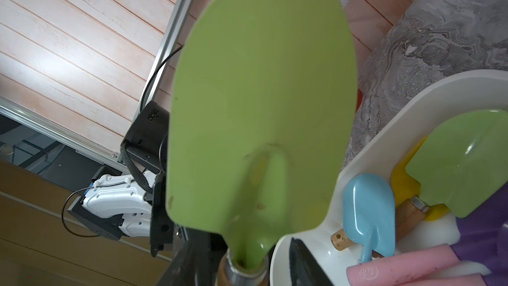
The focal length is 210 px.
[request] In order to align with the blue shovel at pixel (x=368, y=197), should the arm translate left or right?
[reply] right
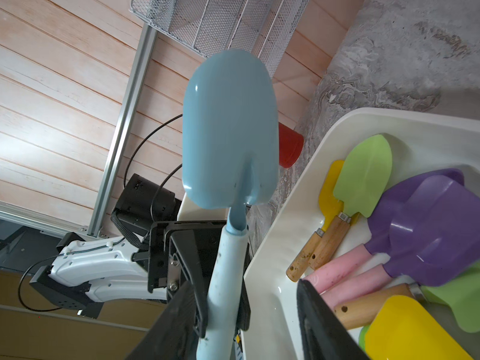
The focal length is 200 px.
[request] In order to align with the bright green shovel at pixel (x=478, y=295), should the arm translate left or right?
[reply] right
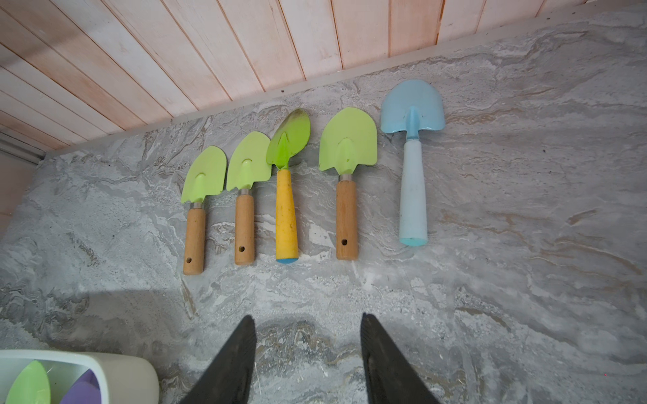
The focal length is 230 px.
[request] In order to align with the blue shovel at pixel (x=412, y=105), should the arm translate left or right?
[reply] right
